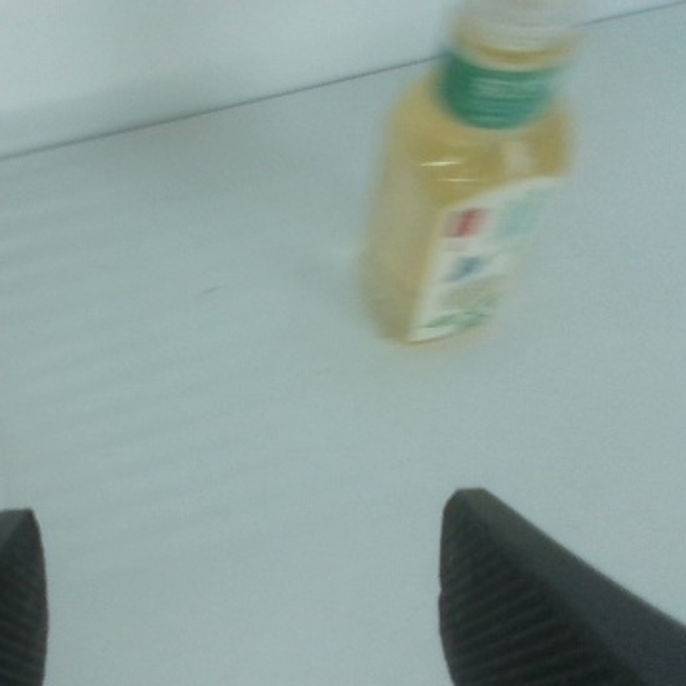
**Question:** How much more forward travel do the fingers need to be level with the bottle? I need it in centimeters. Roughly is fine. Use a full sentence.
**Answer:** Counting only the direction the gripper points, the bottle is ahead of the jaw tips by 22 cm.

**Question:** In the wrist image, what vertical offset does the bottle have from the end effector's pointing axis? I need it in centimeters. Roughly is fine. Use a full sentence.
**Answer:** The gripper's vertical error to the bottle, expressed in its own frame, is 3 cm up.

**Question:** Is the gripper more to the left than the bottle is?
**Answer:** Yes.

